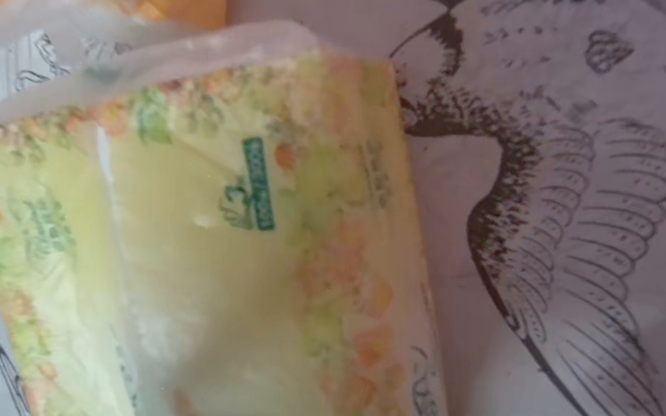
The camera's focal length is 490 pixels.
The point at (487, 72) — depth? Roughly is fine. 104 mm
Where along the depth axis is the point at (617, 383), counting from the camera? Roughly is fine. 107 mm
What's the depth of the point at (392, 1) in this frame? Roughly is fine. 109 mm
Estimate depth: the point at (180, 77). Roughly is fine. 83 mm
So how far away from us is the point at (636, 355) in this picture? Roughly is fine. 104 mm
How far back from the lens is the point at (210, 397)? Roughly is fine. 91 mm
